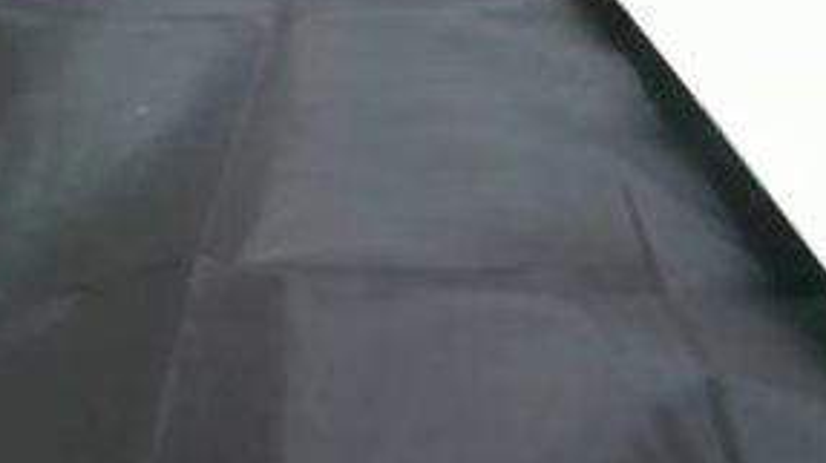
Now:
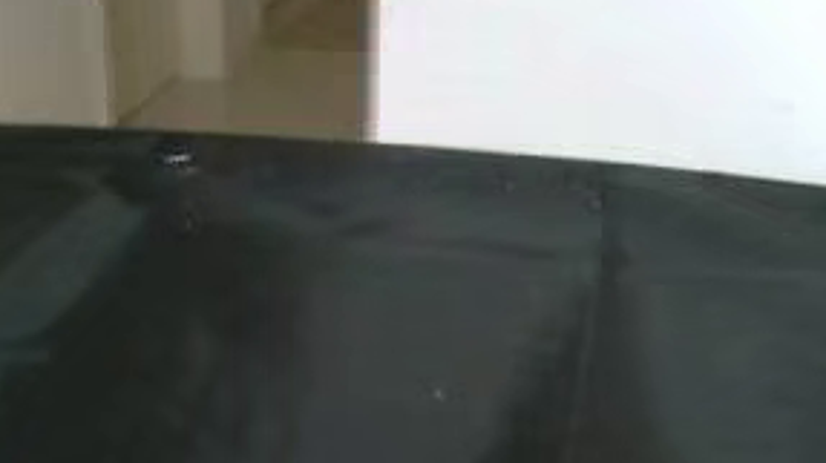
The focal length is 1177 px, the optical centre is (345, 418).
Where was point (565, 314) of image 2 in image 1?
[245, 52]
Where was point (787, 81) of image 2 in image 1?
out of view
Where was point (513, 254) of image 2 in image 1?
[201, 18]
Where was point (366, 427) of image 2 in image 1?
[80, 133]
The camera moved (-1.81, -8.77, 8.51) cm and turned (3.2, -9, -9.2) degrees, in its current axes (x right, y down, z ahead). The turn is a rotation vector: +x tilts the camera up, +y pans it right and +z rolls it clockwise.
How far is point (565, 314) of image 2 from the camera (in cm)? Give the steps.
In image 1: (245, 52)
Lens distortion: small
Corrected for the turn = (245, 52) rotated by (-3.2, 9, 9.2) degrees = (484, 126)
Parallax in y = 126 - 314 = -188 px
Pixels from centre = 126 - 418 = -292 px
Depth = (focal length * move down - pixels from centre * move ahead) / parallax = (1177 * (-8.77) - (-292) * 8.51) / (-188) = (-10322.29 - (-2484.92)) / (-188) = -7837.37 / (-188) = 41.7 cm
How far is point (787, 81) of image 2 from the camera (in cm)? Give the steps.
In image 1: out of view, so can't triangulate
Estimated depth ≈ 50.2 cm
